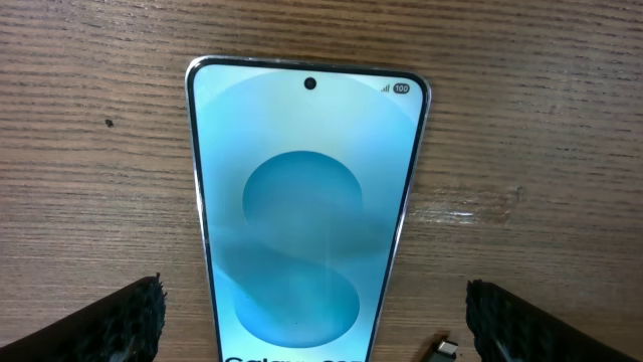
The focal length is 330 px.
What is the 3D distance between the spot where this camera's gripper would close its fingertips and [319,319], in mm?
48

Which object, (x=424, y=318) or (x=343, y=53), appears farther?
(x=424, y=318)

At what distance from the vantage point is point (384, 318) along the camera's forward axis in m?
0.151

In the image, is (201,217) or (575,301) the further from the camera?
(575,301)

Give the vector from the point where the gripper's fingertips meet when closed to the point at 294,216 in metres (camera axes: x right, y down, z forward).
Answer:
(-0.009, -0.022, 0.017)

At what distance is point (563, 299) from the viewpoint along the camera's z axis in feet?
0.496

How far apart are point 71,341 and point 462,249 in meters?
0.129

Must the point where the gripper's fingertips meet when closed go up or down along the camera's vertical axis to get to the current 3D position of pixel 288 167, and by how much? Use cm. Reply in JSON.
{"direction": "up", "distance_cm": 3.8}

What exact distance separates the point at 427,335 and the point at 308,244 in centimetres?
8.6

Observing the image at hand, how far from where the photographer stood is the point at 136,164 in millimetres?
111

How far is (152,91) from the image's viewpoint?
10.0 centimetres

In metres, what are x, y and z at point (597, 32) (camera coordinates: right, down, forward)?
(0.084, -0.046, 0.099)

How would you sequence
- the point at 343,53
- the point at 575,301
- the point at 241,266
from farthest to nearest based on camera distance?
1. the point at 575,301
2. the point at 241,266
3. the point at 343,53

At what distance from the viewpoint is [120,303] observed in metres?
0.075

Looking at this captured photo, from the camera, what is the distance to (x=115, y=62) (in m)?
0.096

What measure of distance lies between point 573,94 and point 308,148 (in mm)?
90

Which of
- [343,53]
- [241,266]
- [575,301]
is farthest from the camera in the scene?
[575,301]

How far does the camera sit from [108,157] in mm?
109

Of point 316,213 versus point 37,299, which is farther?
point 37,299

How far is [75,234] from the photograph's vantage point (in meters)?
0.122

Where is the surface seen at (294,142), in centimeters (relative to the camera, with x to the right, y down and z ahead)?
(-0.8, -1.2, 10.1)

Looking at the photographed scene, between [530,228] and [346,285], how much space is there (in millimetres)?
78

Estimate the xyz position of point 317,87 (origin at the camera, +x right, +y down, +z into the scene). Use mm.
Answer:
(-1, -27, 94)

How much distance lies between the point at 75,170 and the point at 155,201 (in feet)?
0.090

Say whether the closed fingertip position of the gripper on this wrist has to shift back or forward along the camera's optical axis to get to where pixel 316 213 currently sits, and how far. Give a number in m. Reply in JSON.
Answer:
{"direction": "forward", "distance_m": 0.017}

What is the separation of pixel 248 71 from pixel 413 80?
0.155ft

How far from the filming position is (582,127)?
0.369 ft
